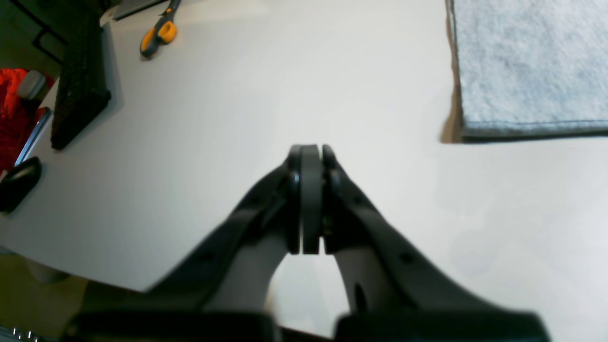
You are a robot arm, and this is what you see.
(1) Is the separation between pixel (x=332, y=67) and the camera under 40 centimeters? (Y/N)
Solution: Y.
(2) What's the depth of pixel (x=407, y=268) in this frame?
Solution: 6.0 centimeters from the camera.
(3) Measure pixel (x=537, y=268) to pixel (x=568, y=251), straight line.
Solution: Roughly 1.5 centimeters.
